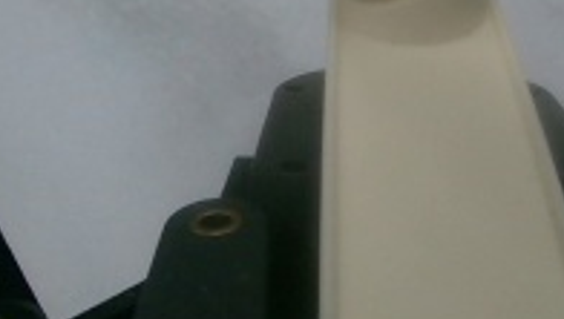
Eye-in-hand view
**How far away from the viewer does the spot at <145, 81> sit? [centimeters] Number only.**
26.3

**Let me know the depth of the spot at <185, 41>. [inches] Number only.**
10.7

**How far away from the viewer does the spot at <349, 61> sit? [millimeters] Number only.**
94

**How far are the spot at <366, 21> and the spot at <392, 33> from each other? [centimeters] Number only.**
0.5

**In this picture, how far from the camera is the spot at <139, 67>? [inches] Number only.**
10.5

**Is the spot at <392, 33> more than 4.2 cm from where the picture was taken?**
yes

